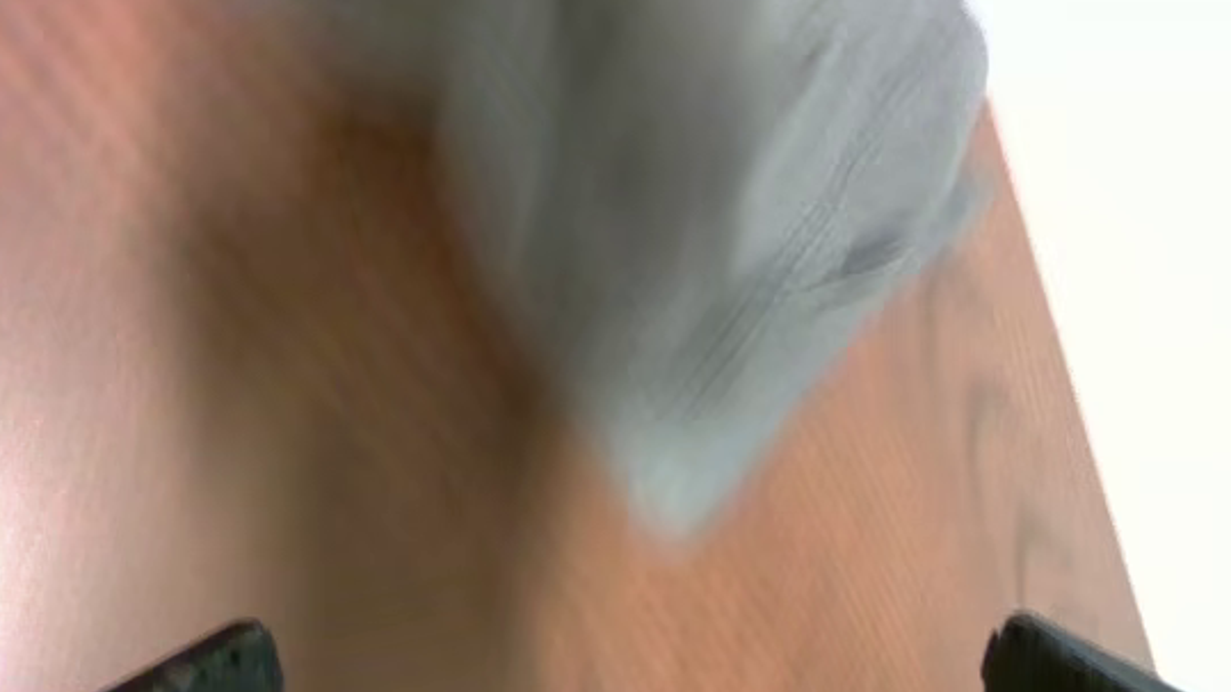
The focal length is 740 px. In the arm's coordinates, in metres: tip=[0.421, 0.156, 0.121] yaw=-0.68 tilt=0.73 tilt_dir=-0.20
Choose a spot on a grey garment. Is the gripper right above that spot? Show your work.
Grey garment: at (706, 129)
Where the gripper would land: (324, 462)
Offset right in the picture ≈ 0.109 m
Offset up in the picture ≈ 0.094 m
Picture right, in the arm's axes = (cos(yaw), sin(yaw)) = (cos(-0.68), sin(-0.68)) = (0.778, -0.629)
Picture up, in the arm's axes = (-sin(yaw), cos(yaw)) = (0.629, 0.778)
Move = offset right × picture right + offset up × picture up = 0.109 × (0.778, -0.629) + 0.094 × (0.629, 0.778) = (0.144, 0.005) m
Target = tip + move = (0.421, 0.156) + (0.144, 0.005) = (0.565, 0.161) m
Distance to move = √(0.144² + 0.005²) = 0.144 m
Lined up (within 0.02 m)? 0.144 ≥ 0.02, so no
